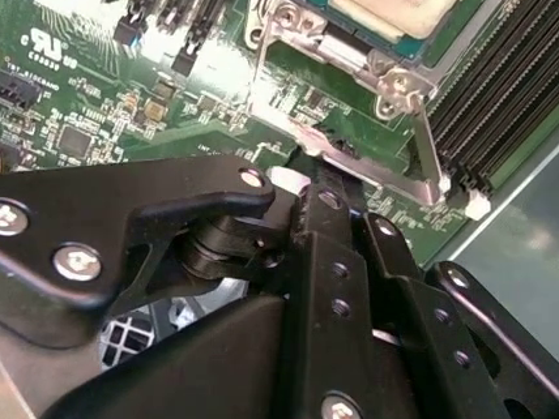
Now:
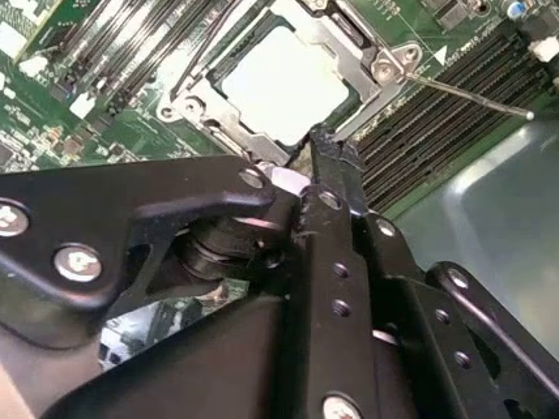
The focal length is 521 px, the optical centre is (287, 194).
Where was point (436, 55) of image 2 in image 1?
out of view
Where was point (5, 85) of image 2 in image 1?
[63, 53]
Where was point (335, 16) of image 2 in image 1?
out of view
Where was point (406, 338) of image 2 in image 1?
on the gripper
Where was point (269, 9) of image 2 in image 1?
out of view
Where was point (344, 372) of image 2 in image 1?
on the gripper
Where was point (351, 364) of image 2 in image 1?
on the gripper
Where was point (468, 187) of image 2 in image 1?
out of view
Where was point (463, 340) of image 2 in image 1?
on the gripper
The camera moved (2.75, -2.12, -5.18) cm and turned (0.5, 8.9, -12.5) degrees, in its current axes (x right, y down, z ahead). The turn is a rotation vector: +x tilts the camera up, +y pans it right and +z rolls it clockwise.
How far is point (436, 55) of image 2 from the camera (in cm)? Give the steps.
In image 1: out of view, so can't triangulate
Depth by eye ≈ 21.8 cm
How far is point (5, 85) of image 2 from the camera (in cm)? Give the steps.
In image 1: (63, 53)
Lens distortion: small
With the camera's turn undone = (63, 53) rotated by (-0.5, -8.9, 12.5) degrees = (1, -11)
Disparity in y = -11 - 85 = -96 px
Pixels from centre = -11 - 194 = -205 px
Depth = (focal length * move down - pixels from centre * move ahead) / disparity = (521 * (-2.12) - (-205) * (-5.18)) / (-96) = (-1104.52 - 1061.9) / (-96) = -2166.42 / (-96) = 22.6 cm
